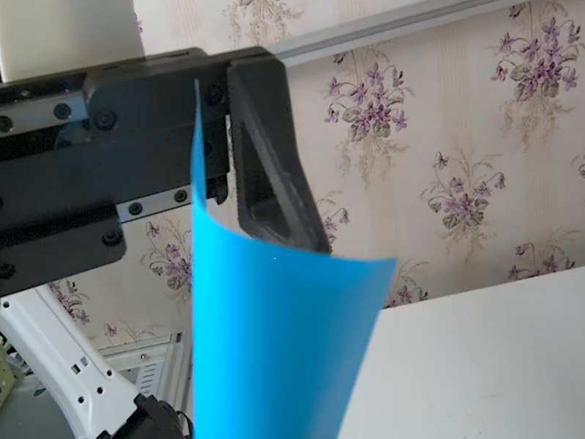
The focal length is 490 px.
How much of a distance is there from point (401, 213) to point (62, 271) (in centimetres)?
64.3

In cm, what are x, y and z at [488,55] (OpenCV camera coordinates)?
(25.8, -20.5, 68.7)

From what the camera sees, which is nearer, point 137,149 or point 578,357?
point 137,149

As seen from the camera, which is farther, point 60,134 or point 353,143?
point 353,143

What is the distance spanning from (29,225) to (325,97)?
1.827 feet

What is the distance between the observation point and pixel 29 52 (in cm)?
16.4

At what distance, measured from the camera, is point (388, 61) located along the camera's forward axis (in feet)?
2.217

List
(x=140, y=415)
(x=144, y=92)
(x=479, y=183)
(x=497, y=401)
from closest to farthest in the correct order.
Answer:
(x=144, y=92), (x=140, y=415), (x=497, y=401), (x=479, y=183)

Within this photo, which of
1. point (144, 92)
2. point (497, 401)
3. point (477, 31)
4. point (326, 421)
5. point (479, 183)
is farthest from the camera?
point (479, 183)

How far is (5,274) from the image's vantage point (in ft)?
0.555

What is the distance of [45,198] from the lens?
17.1 cm

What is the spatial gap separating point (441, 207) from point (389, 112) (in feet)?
0.544

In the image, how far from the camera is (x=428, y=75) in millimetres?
689

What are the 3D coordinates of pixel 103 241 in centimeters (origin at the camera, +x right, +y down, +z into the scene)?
(-7.4, 0.8, 18.5)

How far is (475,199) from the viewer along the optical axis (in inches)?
30.45

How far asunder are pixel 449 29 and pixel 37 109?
61.5cm

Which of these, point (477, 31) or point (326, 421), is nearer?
point (326, 421)

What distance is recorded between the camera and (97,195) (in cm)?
18.1

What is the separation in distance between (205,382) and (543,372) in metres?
0.642

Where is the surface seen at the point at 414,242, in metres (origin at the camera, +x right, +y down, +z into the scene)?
(0.187, 0.032, 0.795)

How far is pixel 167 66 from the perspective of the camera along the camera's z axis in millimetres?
173

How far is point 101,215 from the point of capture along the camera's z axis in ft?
0.596

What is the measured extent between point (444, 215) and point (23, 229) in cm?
69.1
